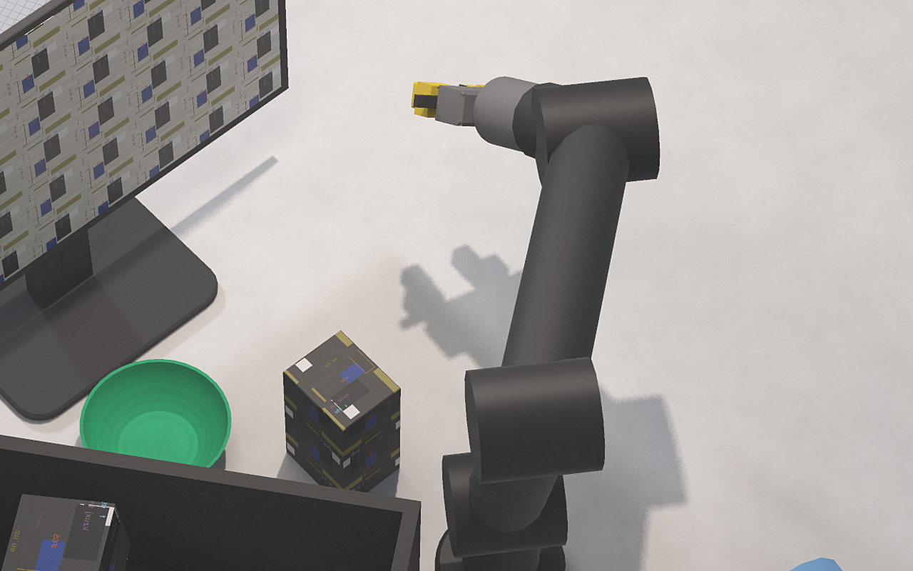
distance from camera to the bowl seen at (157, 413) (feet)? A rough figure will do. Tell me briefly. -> 9 feet.
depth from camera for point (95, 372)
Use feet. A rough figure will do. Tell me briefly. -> Close to 9 feet.
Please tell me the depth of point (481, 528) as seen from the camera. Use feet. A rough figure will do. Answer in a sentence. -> I'd say 9 feet.
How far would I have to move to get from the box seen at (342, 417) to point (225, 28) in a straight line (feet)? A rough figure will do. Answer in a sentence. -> I'd say 1 foot.
